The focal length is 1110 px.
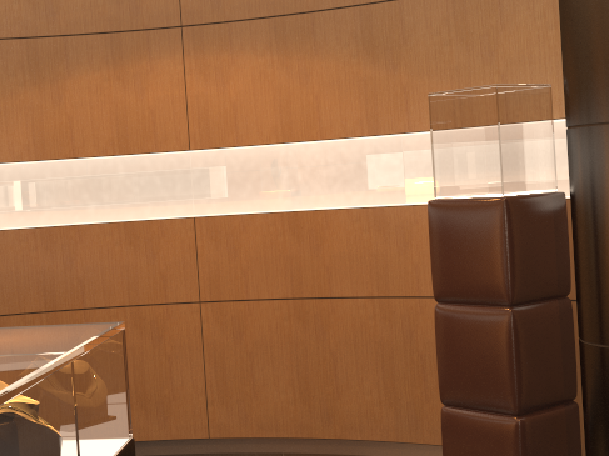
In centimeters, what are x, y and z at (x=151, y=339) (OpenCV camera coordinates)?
(-93, 68, 670)

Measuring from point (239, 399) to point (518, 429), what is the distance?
83.6 inches

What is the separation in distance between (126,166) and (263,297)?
114 cm

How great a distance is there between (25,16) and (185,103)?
3.61ft

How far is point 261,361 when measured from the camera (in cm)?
664

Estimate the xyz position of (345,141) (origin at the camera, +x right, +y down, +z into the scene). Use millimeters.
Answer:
(234, -497, 6415)

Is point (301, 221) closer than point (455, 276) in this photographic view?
No

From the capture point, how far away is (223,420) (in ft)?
22.0

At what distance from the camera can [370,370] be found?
6445 mm

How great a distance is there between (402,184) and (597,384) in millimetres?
2175

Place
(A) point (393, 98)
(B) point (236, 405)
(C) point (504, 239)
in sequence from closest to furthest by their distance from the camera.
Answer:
(C) point (504, 239), (A) point (393, 98), (B) point (236, 405)

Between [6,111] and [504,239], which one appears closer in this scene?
[504,239]

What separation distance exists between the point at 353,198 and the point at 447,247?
1287 millimetres

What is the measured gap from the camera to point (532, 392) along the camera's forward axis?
5.07 metres

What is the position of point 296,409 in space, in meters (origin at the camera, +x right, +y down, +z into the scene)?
(-0.05, 1.07, 6.61)

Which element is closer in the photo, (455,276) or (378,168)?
(455,276)

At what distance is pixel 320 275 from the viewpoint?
21.4 ft

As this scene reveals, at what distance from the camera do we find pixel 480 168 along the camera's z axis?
5.10 m

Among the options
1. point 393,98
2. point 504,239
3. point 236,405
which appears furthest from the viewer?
point 236,405

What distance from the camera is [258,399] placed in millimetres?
6662

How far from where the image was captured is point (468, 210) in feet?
16.8

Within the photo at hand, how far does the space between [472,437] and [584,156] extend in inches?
60.9

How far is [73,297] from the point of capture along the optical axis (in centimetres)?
665
